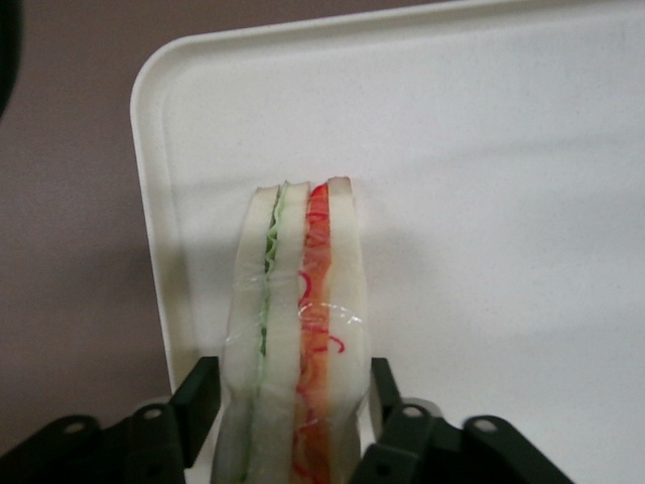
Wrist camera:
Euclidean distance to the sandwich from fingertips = 3 cm
